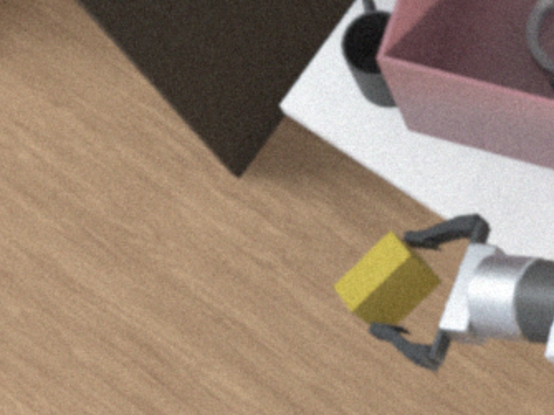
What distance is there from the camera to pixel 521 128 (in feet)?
4.79

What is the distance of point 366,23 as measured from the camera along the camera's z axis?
1563 mm

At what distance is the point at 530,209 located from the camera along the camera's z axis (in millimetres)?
1564

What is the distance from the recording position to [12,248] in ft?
8.76

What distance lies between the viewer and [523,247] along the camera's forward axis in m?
1.56

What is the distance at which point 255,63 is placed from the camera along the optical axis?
7.853 feet
